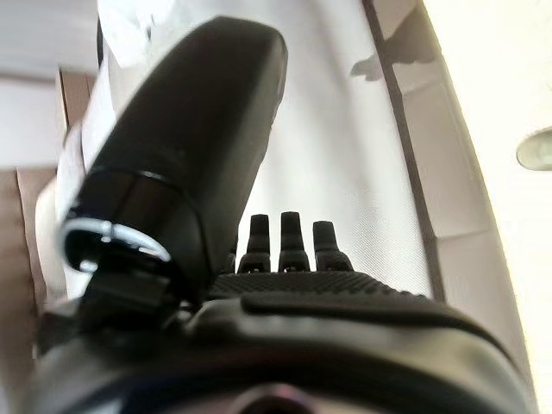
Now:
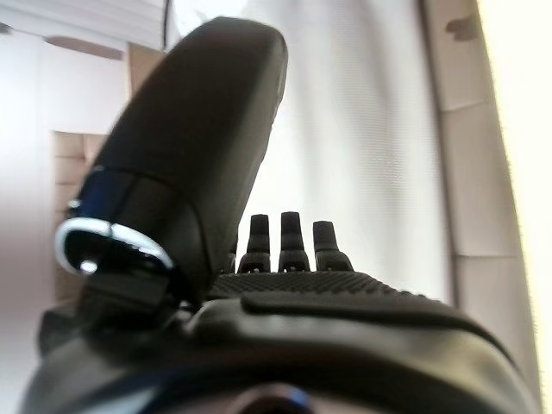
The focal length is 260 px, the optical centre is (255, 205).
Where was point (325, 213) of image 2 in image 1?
hidden
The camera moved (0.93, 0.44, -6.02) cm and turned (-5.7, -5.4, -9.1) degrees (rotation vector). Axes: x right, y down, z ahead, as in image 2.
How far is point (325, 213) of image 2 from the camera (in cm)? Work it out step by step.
In image 1: hidden, so can't triangulate
Depth ≈ 32.9 cm
